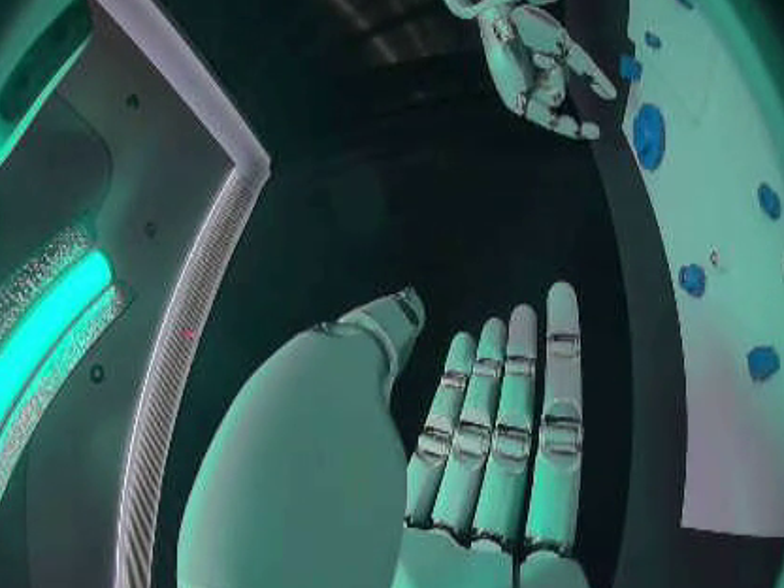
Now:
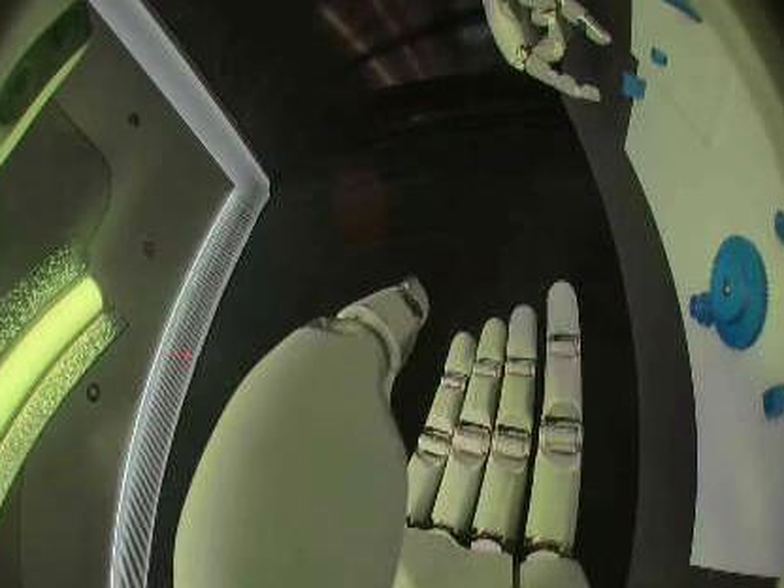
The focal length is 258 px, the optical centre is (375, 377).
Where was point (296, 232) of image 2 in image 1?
[298, 212]
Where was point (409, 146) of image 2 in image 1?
[412, 126]
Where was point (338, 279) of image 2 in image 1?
[339, 259]
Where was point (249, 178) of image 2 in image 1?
[250, 156]
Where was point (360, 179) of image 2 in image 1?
[362, 160]
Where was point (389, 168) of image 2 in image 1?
[391, 149]
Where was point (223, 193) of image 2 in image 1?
[223, 172]
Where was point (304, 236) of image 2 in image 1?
[305, 215]
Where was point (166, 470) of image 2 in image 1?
[168, 449]
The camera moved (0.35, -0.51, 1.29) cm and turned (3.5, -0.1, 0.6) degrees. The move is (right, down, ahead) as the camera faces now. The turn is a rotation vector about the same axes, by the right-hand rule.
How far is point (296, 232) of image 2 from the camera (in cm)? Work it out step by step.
In image 1: (298, 212)
Lens distortion: too large to triangulate
Estimated depth: about 113.5 cm
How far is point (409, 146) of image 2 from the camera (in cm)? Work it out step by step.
In image 1: (412, 126)
Lens distortion: too large to triangulate
Estimated depth: about 104.8 cm
